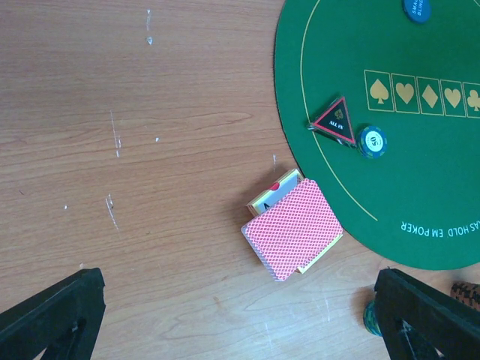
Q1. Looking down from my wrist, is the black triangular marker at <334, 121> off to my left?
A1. no

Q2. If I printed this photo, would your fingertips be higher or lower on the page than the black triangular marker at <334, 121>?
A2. lower

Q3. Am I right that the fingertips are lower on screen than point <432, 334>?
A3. no

